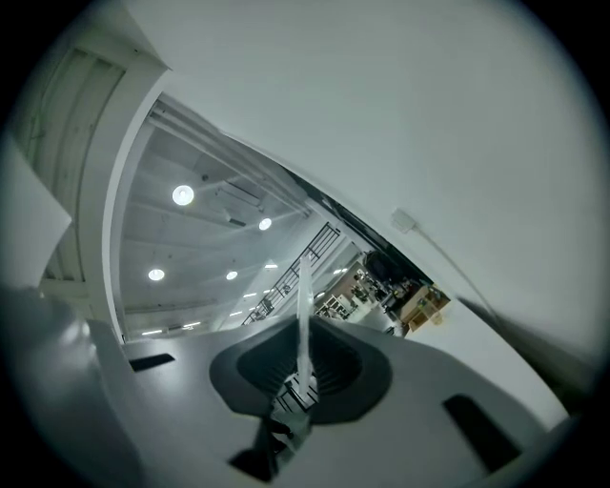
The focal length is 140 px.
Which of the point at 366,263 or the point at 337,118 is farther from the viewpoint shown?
the point at 366,263

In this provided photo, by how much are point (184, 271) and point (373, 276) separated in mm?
6486

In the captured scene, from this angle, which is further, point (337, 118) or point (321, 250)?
point (321, 250)

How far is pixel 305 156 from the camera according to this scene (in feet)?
2.360

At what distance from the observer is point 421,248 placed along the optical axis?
53.5cm

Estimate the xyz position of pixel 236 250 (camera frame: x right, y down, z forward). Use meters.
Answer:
(-2.910, 0.237, 5.701)

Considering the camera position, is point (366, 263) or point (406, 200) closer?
point (406, 200)

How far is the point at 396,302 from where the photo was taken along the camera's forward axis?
2935 millimetres

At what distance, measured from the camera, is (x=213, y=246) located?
482.7 centimetres

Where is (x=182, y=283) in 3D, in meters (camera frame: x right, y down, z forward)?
(-5.103, 1.615, 4.746)

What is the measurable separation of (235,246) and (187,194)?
9.729 feet

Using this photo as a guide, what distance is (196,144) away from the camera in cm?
223.3

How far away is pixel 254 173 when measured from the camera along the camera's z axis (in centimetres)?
362.1

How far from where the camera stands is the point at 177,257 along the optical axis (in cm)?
405.8

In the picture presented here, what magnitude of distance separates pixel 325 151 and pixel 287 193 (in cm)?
472.2

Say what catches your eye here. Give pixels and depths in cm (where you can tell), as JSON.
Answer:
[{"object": "wall socket", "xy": [404, 220], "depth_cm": 45.1}, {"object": "white wall", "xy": [411, 106]}, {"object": "balcony railing", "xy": [286, 281], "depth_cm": 649.4}]

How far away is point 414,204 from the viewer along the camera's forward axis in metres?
0.356

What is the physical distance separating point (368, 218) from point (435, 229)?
47.4 centimetres
